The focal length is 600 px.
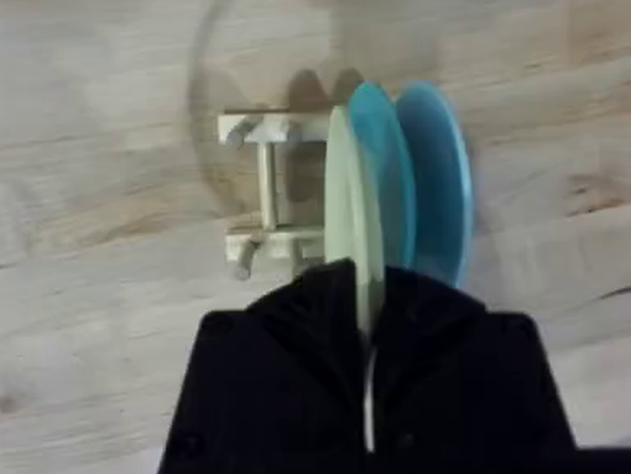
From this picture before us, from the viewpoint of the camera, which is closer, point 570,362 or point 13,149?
point 13,149

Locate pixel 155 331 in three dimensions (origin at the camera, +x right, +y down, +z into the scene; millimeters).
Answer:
(-97, 58, 372)

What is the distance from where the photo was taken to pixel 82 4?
1.075ft

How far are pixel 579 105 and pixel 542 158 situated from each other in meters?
0.039

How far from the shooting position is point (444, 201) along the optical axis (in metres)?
0.251

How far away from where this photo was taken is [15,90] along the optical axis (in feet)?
1.103

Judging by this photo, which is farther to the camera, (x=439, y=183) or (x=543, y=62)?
(x=543, y=62)

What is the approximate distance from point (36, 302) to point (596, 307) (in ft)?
1.150

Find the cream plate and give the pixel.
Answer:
[342, 217]

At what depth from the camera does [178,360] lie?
1.236ft

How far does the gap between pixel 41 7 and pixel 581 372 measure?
0.396 metres

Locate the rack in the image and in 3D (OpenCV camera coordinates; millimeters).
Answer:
(264, 194), at (-29, -24, 346)

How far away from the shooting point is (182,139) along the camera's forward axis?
1.135ft

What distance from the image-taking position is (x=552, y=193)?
1.193 ft

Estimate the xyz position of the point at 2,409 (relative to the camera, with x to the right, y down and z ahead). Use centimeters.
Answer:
(-18.9, 10.5, 37.8)

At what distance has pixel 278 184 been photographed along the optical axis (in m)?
0.353

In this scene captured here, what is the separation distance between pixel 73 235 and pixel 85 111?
71mm

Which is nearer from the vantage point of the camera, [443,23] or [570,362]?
[443,23]

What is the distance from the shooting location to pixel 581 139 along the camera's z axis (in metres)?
0.357
